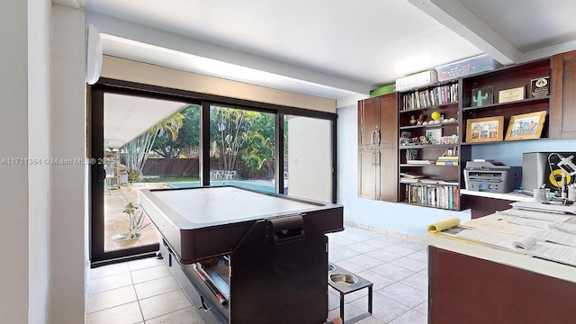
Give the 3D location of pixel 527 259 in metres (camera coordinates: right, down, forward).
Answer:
(0.82, 0.33, 0.93)

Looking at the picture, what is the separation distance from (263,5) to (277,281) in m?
2.07

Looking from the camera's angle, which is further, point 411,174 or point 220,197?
point 411,174

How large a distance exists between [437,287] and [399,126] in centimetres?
316

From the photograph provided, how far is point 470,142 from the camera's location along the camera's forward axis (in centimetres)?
323

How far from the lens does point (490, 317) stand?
1041 millimetres

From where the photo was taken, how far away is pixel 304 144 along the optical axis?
21.0ft

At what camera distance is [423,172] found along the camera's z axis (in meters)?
4.04

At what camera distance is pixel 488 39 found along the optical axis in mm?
2514

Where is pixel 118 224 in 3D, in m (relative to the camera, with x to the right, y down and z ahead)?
(-2.19, 0.81, 3.53)

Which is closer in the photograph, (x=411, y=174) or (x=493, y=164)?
(x=493, y=164)

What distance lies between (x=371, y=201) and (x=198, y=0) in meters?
3.78

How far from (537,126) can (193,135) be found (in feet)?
13.0

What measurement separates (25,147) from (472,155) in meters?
4.13

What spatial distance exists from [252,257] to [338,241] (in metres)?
2.70

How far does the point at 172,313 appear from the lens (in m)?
2.16

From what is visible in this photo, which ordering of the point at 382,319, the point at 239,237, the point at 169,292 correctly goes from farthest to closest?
the point at 169,292 > the point at 382,319 > the point at 239,237

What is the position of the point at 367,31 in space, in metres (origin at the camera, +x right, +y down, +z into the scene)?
(0.78, -1.27, 2.67)

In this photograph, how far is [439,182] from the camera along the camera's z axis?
365cm

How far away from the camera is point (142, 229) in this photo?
12.2 feet

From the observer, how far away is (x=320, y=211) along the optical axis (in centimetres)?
178

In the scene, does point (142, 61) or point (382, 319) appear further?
point (142, 61)

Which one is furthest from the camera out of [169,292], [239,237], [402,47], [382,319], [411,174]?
[411,174]
